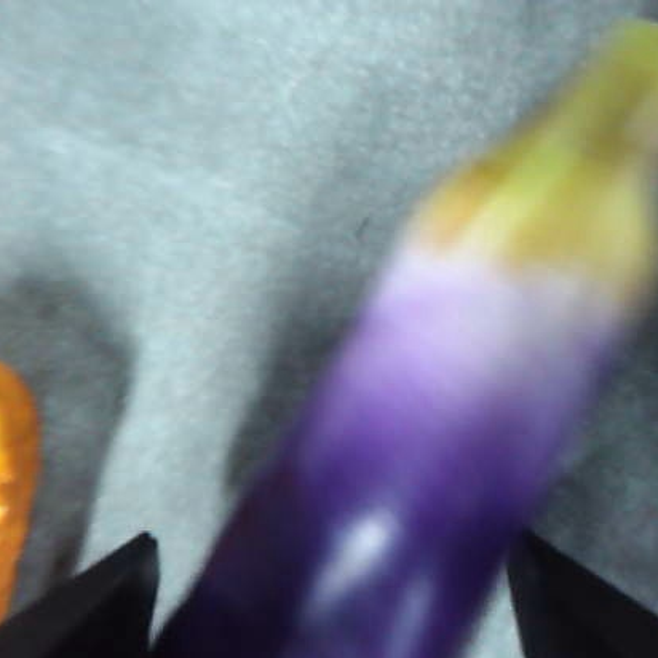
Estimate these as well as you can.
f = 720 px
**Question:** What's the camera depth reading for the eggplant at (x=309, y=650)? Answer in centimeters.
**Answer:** 8.7

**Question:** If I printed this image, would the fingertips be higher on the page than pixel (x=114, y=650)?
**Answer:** yes

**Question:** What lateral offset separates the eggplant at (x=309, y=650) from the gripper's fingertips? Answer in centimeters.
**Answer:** left 0.4

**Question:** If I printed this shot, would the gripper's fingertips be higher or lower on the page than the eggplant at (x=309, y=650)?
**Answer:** higher

